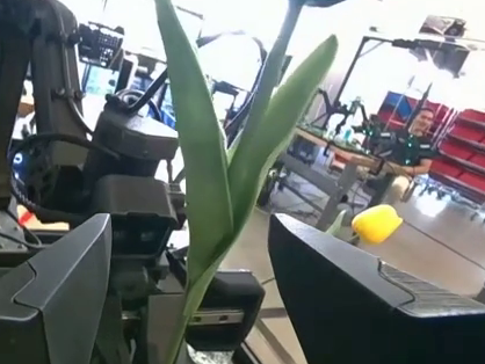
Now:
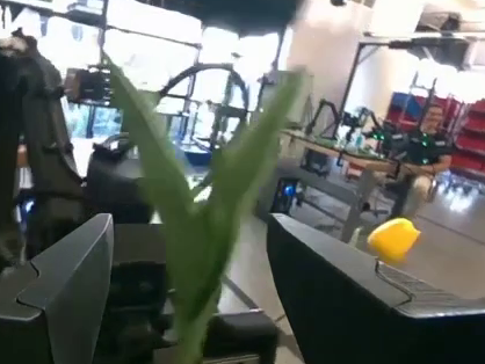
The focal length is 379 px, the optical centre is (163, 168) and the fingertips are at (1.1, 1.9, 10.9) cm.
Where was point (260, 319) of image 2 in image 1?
[248, 279]
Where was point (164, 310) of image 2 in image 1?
[160, 261]
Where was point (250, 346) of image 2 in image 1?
[236, 302]
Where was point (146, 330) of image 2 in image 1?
[143, 278]
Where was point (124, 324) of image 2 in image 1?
[122, 269]
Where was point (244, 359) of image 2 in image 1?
[228, 314]
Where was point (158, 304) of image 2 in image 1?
[155, 255]
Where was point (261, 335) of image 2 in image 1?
[248, 295]
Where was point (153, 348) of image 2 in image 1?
[148, 295]
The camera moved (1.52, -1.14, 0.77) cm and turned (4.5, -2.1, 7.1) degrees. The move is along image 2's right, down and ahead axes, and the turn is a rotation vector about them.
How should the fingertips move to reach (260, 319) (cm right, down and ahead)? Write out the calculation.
In image 1: (248, 279)
Lens distortion: small
With the camera's turn undone = (248, 279) rotated by (-4.5, 2.1, -7.1) degrees = (281, 301)
Parallax in x = 281 − 260 = 21 px
Pixels from centre = 281 − 163 = 118 px
Depth = (focal length × move right − pixels from centre × move ahead) ÷ parallax = (379 × 1.52 − 118 × 0.77) ÷ 21 = (576.08 − 90.86) ÷ 21 = 485.22 ÷ 21 = 23.1 cm
Right of the camera = (x − centre x) × depth ÷ focal length = (260 − 163) × 23.1 ÷ 379 = 5.9 cm
Down from the camera = (y − centre y) × depth ÷ focal length = (319 − 168) × 23.1 ÷ 379 = 9.2 cm
From the fingertips = (right, down, depth) − fingertips = (5.9, 9.2, 23.1) − (1.1, 1.9, 10.9) = (4.8, 7.3, 12.2) cm
If I closed now, would that point be between the fingertips? no
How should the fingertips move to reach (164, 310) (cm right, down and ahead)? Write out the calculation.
In image 1: (160, 261)
Lens distortion: small
With the camera's turn undone = (160, 261) rotated by (-4.5, 2.1, -7.1) degrees = (188, 292)
Parallax in x = 188 − 164 = 24 px
Pixels from centre = 188 − 163 = 25 px
Depth = (focal length × move right − pixels from centre × move ahead) ÷ parallax = (379 × 1.52 − 25 × 0.77) ÷ 24 = (576.08 − 19.25) ÷ 24 = 556.83 ÷ 24 = 23.2 cm
Right of the camera = (x − centre x) × depth ÷ focal length = (164 − 163) × 23.2 ÷ 379 = 0.1 cm
Down from the camera = (y − centre y) × depth ÷ focal length = (310 − 168) × 23.2 ÷ 379 = 8.7 cm
From the fingertips = (right, down, depth) − fingertips = (0.1, 8.7, 23.2) − (1.1, 1.9, 10.9) = (-1.0, 6.8, 12.3) cm
If I closed now, would that point be between the fingertips? no
